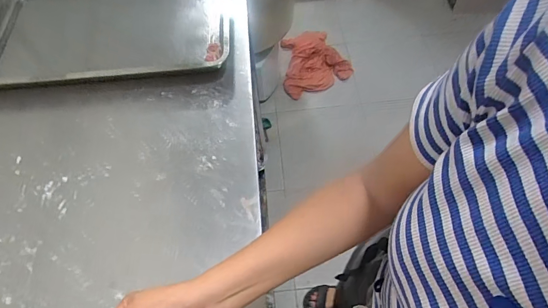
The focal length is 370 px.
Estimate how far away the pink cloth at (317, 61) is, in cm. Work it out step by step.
Edge pixels: (283, 87), (351, 64)
Real size ≈ 35.7 cm
Size in the image = √((351 - 283)² + (87 - 64)²) = 72 px
Depth = focal length · real size / size in the image = 370 · 35.7 / 72 = 183.5 cm
